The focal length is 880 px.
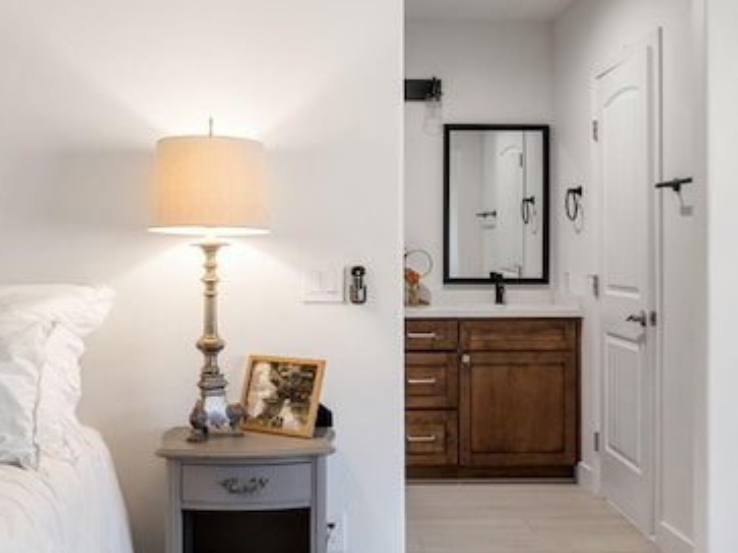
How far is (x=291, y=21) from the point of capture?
2.65 m

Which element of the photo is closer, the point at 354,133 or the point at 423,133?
the point at 354,133

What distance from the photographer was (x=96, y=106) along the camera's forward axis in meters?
2.60

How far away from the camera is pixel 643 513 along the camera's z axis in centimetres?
375

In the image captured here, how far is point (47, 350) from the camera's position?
2.27m

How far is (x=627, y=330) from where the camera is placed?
3.94m

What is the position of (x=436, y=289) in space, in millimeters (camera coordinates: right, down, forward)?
(379, 75, 5035)

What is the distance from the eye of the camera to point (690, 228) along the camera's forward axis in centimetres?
329

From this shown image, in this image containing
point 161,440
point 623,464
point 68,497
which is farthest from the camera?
point 623,464

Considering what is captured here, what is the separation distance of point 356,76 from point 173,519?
1.39m

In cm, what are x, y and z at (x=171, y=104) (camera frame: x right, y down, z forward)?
(-60, -52, 263)

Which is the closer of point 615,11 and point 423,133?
point 615,11

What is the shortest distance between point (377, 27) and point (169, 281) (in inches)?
39.1

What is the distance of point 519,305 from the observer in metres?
4.75

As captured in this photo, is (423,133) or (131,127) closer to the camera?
(131,127)

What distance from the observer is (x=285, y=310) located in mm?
2662

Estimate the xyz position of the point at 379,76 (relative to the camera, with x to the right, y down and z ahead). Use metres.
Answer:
(0.03, -0.61, 2.67)

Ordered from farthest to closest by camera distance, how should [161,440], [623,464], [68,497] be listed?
[623,464] > [161,440] > [68,497]

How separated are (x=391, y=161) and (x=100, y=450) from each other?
119cm

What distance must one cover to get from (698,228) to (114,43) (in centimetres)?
188

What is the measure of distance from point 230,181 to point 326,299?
1.70ft

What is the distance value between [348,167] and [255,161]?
36cm

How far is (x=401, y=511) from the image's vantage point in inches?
106
